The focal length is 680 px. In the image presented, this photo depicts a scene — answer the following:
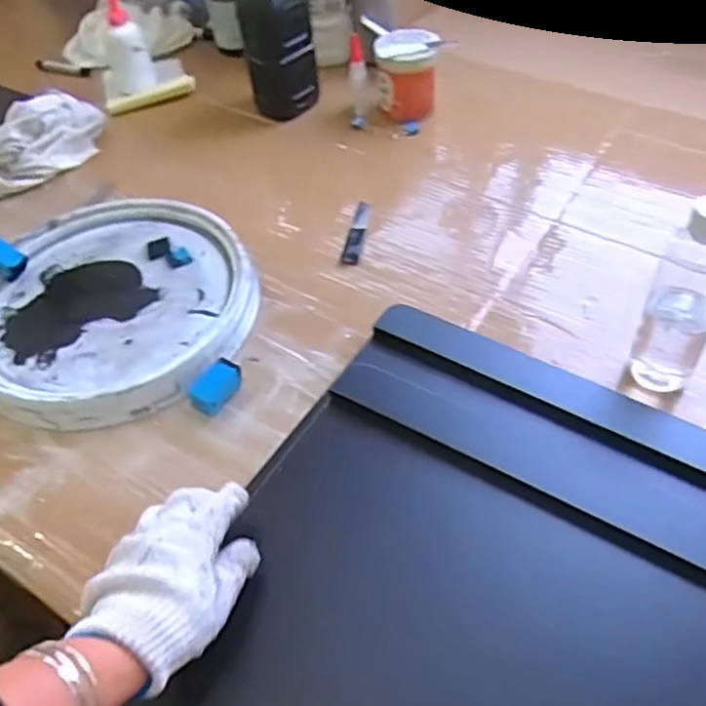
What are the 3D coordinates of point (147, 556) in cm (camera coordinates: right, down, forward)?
(-12.7, 12.6, 42.0)

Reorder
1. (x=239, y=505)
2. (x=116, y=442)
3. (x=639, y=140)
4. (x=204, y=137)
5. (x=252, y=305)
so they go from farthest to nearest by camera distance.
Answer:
(x=204, y=137), (x=639, y=140), (x=252, y=305), (x=116, y=442), (x=239, y=505)

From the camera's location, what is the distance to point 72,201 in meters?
0.881

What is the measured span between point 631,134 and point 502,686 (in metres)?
0.693

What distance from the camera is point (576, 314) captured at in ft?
2.267

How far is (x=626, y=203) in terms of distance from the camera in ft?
2.629

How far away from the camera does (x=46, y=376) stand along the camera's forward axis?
2.115ft

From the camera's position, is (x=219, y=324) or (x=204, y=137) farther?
(x=204, y=137)

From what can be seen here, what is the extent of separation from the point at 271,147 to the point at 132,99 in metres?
0.232

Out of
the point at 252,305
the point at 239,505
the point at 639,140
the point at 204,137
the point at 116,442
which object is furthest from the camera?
the point at 204,137

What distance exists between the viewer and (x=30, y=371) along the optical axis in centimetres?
64.8

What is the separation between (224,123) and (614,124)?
55.0 cm

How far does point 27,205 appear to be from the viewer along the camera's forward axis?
88.1 cm

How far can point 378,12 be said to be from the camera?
1.029 meters

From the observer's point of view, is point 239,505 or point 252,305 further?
point 252,305

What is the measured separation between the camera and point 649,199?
31.61 inches

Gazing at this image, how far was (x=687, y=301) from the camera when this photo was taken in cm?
57.3

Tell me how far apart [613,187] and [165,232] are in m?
0.540

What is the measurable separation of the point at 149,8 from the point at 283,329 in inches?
29.56

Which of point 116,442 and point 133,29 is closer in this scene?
point 116,442

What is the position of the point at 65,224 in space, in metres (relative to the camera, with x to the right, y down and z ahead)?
(-0.333, -0.149, 0.785)

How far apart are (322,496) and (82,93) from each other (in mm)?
868

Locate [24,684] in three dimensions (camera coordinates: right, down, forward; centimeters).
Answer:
(-16.2, 16.4, 33.4)
